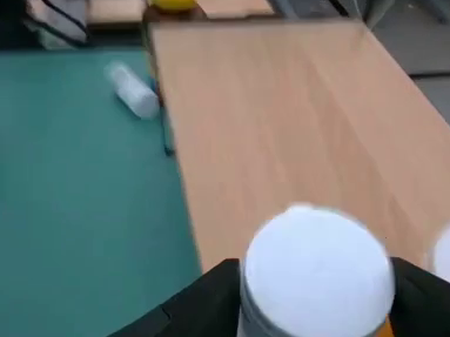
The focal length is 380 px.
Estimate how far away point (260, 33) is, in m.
0.32
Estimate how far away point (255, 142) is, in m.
0.24
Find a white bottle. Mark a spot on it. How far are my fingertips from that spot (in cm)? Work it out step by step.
Where the fingertips would meet: pixel (310, 273), depth ≈ 10.9 cm
White bottle: pixel (317, 285), depth ≈ 9.2 cm
Forward = object depth - fingertip depth = 9.2 - 10.9 = -1.7 cm
Right of the fingertips ≈ 0.0 cm
Down from the fingertips ≈ 0.0 cm
Total distance = sqrt(forward^2 + right^2 + down^2) = sqrt((-1.7)^2 + 0.0^2 + 0.0^2) = 1.7 cm
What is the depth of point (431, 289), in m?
0.08
